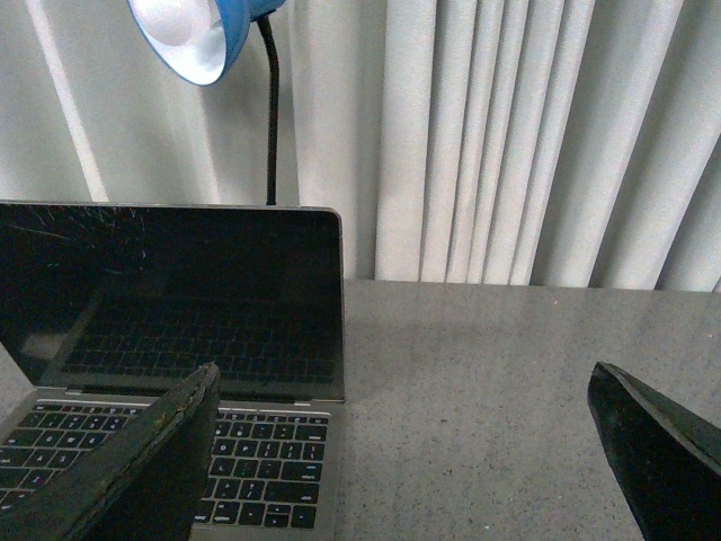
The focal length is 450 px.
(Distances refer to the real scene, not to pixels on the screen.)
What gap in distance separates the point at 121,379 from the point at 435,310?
0.361 meters

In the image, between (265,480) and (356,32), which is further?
(356,32)

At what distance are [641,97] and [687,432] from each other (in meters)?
0.524

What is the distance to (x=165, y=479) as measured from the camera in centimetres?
7.6

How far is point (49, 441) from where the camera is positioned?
1.282 feet

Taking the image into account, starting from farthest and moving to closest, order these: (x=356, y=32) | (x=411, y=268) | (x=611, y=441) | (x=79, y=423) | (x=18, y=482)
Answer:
(x=411, y=268), (x=356, y=32), (x=79, y=423), (x=18, y=482), (x=611, y=441)

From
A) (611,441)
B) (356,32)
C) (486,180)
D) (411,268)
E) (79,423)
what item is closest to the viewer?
(611,441)

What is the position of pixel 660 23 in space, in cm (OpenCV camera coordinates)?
(29.4, -24.8, 43.7)

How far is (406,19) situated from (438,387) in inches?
14.75

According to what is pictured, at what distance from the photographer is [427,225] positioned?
1.933ft

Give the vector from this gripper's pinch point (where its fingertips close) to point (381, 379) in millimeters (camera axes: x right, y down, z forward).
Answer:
(13, 85, 368)

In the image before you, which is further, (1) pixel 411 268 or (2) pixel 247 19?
(1) pixel 411 268

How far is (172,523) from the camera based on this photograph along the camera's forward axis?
80 mm

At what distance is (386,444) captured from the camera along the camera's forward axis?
1.303 feet

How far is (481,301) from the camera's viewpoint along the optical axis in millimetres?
596

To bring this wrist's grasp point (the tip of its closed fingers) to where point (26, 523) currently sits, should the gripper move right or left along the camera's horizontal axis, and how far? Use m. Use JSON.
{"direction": "left", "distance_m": 0.051}

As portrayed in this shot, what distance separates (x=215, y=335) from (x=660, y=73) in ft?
1.849

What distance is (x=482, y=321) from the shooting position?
0.556 metres

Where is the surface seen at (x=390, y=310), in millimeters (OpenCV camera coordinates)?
(37, 44, 575)

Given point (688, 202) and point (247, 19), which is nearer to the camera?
point (247, 19)

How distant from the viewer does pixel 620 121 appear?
19.82 inches

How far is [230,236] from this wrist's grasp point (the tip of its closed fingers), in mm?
232

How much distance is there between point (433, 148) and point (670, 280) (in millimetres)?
408

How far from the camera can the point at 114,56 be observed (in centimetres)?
50.9

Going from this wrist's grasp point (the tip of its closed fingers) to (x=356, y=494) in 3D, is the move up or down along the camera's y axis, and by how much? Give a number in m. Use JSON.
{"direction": "down", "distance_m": 0.152}

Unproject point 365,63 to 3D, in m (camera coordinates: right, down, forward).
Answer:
(0.005, -0.240, 0.505)

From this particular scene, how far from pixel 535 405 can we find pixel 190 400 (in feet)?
1.389
